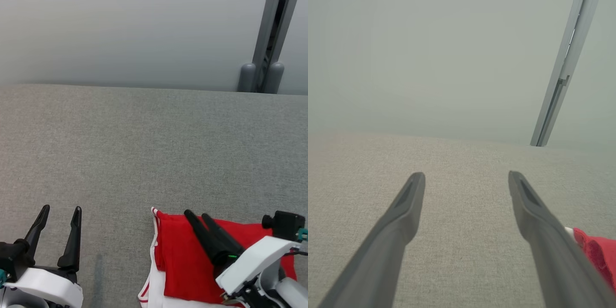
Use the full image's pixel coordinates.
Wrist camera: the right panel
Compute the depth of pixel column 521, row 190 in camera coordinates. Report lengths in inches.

Close to 3.5 inches.

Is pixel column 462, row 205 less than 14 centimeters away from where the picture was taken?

No.

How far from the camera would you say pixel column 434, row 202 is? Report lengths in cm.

Depth: 26.5 centimeters.

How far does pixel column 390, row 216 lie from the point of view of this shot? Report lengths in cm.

It's 7.6 centimeters away.

